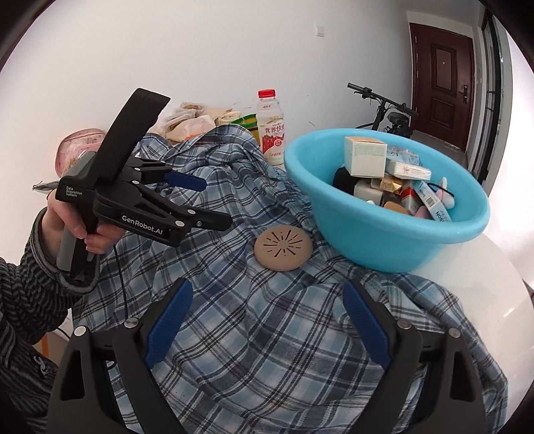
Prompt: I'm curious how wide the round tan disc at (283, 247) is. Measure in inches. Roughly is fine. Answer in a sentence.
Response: The physical width of the round tan disc at (283, 247) comes out to 3 inches.

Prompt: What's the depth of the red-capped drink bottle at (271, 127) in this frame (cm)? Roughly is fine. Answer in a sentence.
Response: Seen from the camera, the red-capped drink bottle at (271, 127) lies at a depth of 44 centimeters.

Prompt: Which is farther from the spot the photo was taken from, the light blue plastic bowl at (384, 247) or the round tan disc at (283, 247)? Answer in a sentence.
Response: Checking the light blue plastic bowl at (384, 247) against the round tan disc at (283, 247), the farther from the camera turns out to be the round tan disc.

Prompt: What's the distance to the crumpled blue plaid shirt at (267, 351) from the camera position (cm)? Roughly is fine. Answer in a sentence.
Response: Measured from the camera, the crumpled blue plaid shirt at (267, 351) is 19 centimeters away.

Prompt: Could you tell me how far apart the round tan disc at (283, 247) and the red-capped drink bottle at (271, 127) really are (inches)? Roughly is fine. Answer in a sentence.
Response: The segment joining the round tan disc at (283, 247) and the red-capped drink bottle at (271, 127) has a length of 12 inches.

